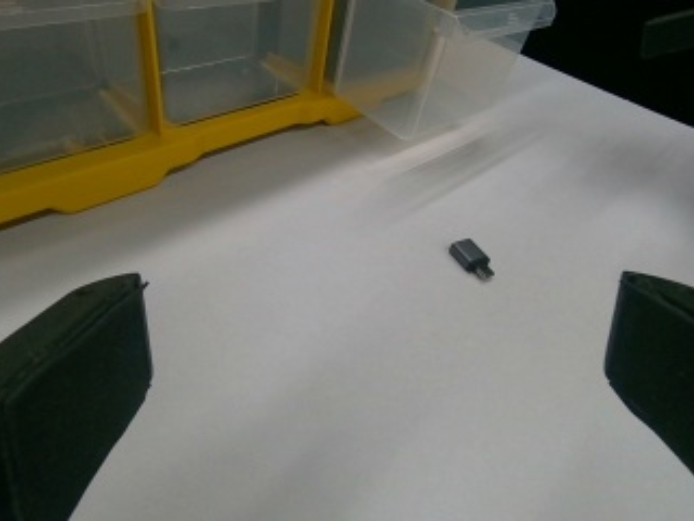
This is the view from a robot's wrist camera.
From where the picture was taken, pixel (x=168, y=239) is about 23.6 centimetres away.
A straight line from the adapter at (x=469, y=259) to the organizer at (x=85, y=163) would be 20.4 centimetres long.
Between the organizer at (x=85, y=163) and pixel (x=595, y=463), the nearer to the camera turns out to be pixel (x=595, y=463).
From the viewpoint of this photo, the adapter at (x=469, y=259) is 25.8 centimetres away.
